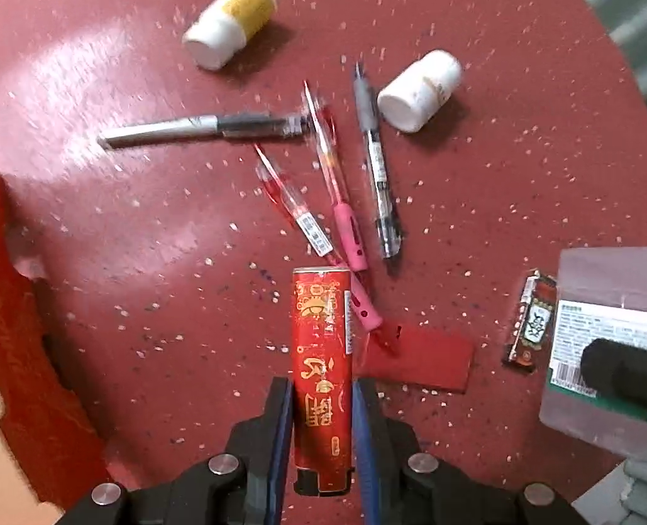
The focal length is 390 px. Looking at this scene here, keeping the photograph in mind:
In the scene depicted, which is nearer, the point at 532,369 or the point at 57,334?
the point at 57,334

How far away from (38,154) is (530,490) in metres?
0.298

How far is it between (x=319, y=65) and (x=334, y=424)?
0.722 feet

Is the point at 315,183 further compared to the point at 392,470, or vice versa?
the point at 315,183

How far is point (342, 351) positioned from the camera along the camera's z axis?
0.380ft

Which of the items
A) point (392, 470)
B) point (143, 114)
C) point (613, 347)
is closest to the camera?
point (392, 470)

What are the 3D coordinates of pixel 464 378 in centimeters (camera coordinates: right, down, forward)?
(8.5, 6.9, 21.5)

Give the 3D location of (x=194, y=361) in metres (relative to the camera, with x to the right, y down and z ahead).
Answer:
(-0.072, 0.054, 0.201)

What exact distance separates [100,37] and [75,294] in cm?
18.9

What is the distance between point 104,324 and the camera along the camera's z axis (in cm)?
19.6

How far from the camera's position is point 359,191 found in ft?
0.749

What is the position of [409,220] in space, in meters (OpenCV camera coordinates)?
(0.052, -0.026, 0.230)

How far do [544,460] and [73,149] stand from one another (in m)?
0.394

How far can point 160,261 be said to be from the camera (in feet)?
0.673

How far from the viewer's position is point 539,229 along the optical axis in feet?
0.805

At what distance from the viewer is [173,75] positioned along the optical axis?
22.0 centimetres

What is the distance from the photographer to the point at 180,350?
0.659 ft

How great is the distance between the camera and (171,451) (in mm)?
192

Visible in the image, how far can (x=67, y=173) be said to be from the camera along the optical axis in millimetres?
202

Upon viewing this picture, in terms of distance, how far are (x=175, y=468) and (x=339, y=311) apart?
0.516 feet

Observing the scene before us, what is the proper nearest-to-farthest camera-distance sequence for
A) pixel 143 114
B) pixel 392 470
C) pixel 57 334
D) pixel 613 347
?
pixel 392 470, pixel 613 347, pixel 57 334, pixel 143 114

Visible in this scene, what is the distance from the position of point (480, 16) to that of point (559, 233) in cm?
19.6

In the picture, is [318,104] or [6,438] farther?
[318,104]
